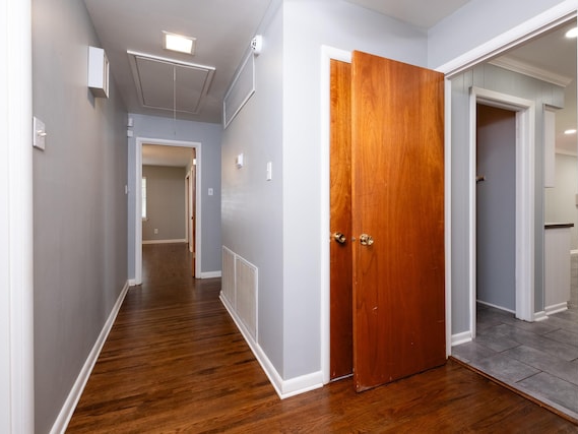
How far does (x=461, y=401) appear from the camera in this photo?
1571 millimetres

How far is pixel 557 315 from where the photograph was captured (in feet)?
9.08

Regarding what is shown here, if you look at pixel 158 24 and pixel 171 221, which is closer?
pixel 158 24

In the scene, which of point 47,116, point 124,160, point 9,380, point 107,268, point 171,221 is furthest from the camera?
point 171,221

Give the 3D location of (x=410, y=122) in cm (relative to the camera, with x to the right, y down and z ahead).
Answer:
(78, -60, 180)

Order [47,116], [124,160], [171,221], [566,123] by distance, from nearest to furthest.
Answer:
[47,116], [124,160], [566,123], [171,221]

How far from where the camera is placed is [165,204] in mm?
9089

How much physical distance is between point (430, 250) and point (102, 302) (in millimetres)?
2580

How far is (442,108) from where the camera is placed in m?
1.93

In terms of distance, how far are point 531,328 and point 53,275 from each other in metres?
3.53

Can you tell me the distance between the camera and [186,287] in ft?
13.3

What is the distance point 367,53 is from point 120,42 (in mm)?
1954

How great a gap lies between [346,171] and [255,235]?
828 mm

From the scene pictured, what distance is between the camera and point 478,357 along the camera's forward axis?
6.61 feet

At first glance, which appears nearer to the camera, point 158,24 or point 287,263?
point 287,263

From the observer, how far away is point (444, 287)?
1.98m

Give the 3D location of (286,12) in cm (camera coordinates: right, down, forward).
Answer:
(-1, -117, 163)

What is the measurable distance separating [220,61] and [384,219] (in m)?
2.05

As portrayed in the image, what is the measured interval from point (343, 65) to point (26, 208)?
1.74m

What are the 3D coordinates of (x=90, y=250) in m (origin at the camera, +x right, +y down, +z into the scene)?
(-1.40, 0.24, 2.07)

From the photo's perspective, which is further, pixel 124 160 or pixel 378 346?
pixel 124 160

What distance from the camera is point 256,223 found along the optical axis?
212 centimetres

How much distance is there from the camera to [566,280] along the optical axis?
292cm
